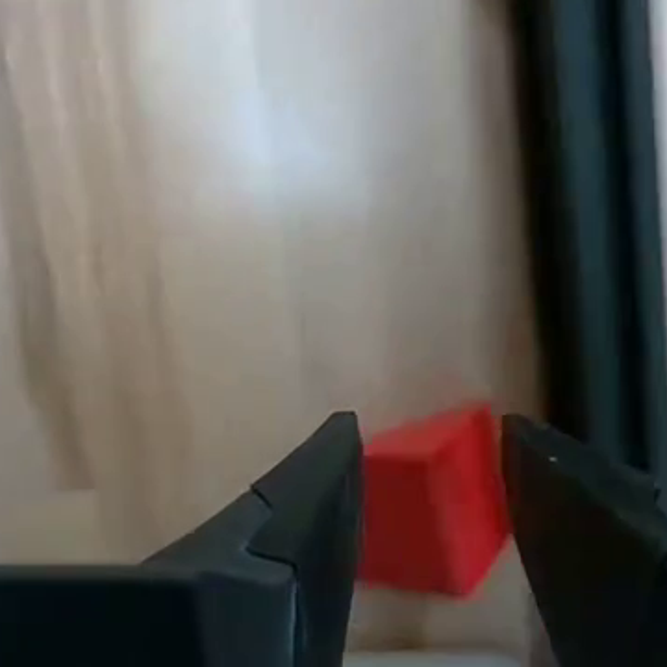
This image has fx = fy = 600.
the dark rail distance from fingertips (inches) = 2
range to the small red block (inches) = 5
